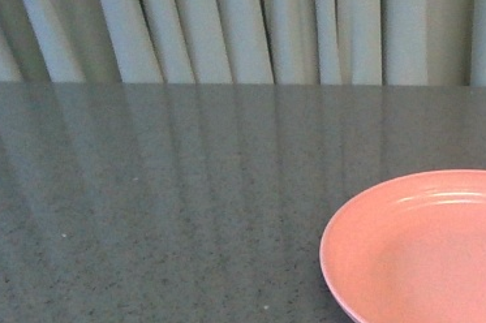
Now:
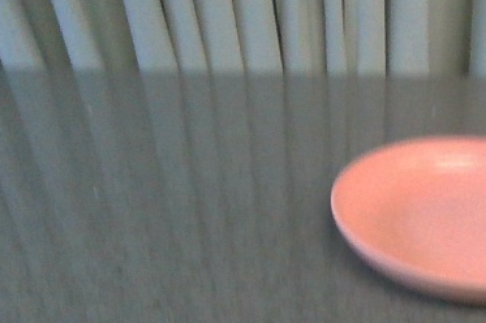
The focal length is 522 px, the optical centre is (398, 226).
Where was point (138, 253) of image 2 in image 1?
[109, 312]
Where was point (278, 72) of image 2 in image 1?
[268, 83]
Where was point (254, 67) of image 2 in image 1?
[243, 77]
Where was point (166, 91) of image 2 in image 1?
[149, 106]
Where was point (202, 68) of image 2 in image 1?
[188, 79]
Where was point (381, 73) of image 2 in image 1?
[377, 83]
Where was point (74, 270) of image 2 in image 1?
out of view
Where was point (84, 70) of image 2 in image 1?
[63, 83]
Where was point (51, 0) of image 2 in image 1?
[26, 8]
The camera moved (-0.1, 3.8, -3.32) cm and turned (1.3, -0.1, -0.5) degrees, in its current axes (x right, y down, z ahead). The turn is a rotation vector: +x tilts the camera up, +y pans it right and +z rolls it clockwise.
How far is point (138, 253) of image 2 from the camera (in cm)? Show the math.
In image 1: (109, 312)
Lens distortion: small
Corrected for the turn = (109, 312) rotated by (-1.3, 0.1, 0.5) degrees = (108, 322)
Disparity in y = 322 - 253 = 69 px
Pixels from centre = 322 - 226 = 96 px
Depth = (focal length · move down - pixels from centre · move ahead) / disparity = (522 · 3.8 - 96 · (-3.32)) / 69 = (1983.6 - (-318.72)) / 69 = 2302.32 / 69 = 33.4 cm
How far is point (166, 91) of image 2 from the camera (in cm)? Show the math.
In image 1: (149, 106)
Lens distortion: small
Corrected for the turn = (149, 106) rotated by (-1.3, 0.1, 0.5) degrees = (152, 116)
Disparity in y = 116 - 91 = 25 px
Pixels from centre = 116 - 226 = -110 px
Depth = (focal length · move down - pixels from centre · move ahead) / disparity = (522 · 3.8 - (-110) · (-3.32)) / 25 = (1983.6 - 365.2) / 25 = 1618.4 / 25 = 64.7 cm
